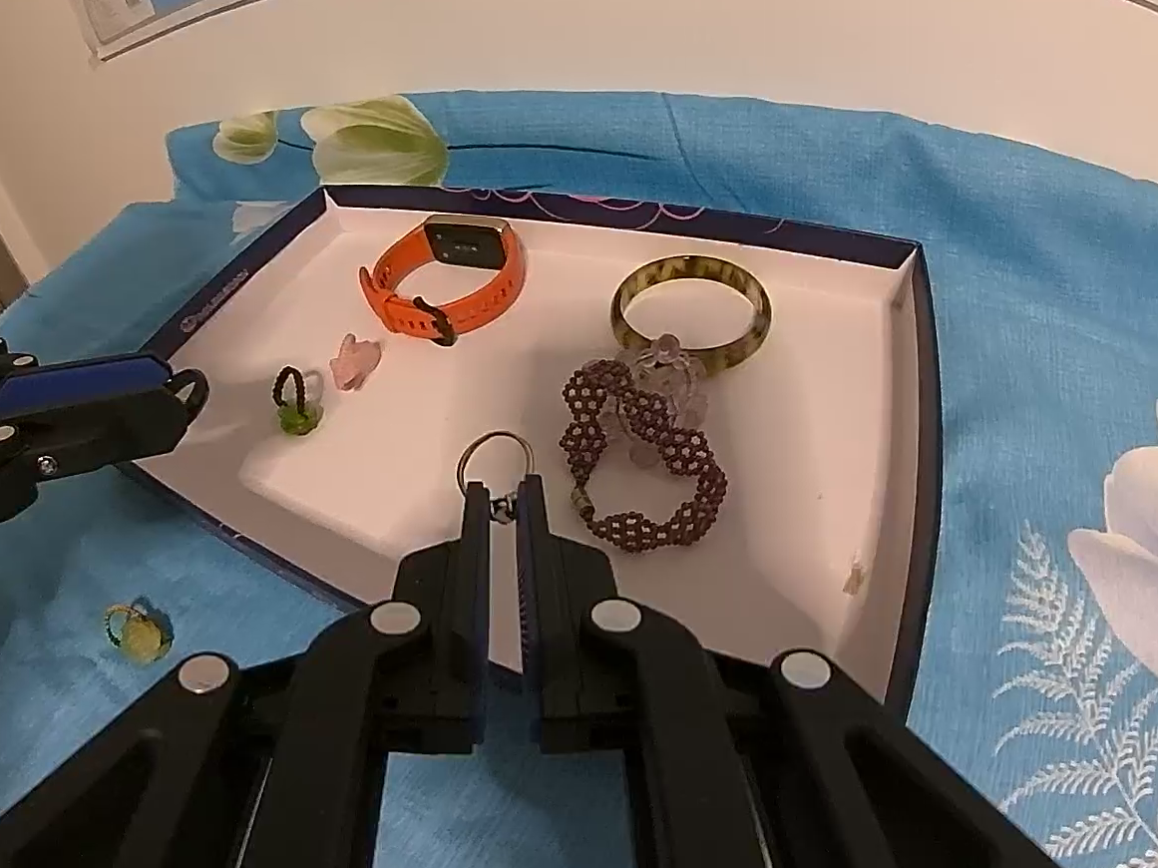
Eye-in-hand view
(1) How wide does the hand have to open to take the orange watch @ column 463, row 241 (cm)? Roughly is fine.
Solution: about 7 centimeters
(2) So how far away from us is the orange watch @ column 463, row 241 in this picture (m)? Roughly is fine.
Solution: about 0.27 meters
